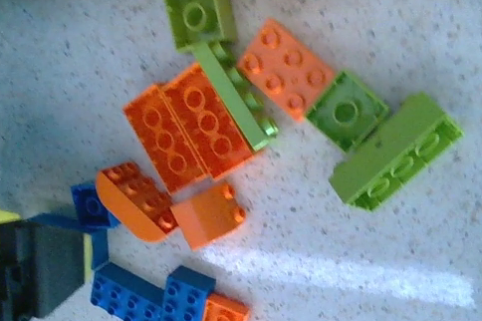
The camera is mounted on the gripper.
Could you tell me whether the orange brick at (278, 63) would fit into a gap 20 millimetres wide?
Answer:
no
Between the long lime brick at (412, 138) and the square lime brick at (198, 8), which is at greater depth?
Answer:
the square lime brick
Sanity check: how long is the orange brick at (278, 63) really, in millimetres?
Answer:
46 millimetres
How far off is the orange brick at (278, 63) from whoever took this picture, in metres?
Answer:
0.208 metres
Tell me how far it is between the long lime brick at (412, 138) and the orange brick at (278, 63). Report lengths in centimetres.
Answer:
8.0 centimetres
